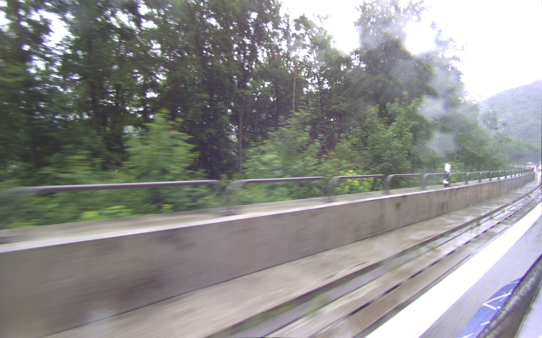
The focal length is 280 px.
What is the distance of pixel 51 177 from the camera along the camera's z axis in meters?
15.4

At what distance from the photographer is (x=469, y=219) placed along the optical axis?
7033 millimetres

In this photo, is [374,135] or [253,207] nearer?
[253,207]

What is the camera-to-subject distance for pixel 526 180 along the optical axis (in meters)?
19.0

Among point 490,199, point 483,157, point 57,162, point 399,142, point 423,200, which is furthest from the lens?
point 483,157

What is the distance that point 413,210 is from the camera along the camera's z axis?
6.38 metres

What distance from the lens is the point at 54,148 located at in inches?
565

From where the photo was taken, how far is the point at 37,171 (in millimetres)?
15155

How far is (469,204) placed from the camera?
948cm

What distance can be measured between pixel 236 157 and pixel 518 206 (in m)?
14.5

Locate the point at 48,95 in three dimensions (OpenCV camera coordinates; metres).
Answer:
(-11.37, -3.49, 14.55)

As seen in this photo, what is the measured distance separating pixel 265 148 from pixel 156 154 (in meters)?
4.38

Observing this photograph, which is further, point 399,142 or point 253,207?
point 399,142

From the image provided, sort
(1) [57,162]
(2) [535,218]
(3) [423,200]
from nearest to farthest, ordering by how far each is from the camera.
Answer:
(3) [423,200], (2) [535,218], (1) [57,162]

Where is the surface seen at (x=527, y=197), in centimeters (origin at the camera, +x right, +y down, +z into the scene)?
(1210, 143, 1304)

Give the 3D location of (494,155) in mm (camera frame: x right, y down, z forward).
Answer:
(24206, -1007, 29925)

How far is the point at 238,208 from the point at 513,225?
7598 mm

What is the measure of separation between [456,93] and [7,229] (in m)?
43.3

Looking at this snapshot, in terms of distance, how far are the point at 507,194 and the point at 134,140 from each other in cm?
1575

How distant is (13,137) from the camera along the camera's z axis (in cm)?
1358

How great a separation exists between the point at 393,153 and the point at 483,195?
4761 mm

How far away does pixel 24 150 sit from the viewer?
1518 centimetres

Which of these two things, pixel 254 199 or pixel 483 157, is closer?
pixel 254 199
